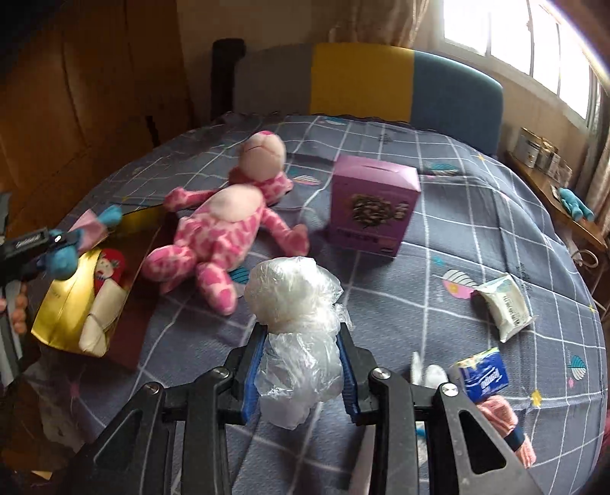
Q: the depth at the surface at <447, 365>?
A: 20.9 centimetres.
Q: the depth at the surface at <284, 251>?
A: 31.0 centimetres.
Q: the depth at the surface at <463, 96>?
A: 49.6 centimetres.
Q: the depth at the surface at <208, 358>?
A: 22.3 centimetres.
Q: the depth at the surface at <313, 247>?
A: 30.5 centimetres.
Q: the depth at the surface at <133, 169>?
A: 64.2 centimetres.
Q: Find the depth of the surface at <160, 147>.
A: 71.7 centimetres.
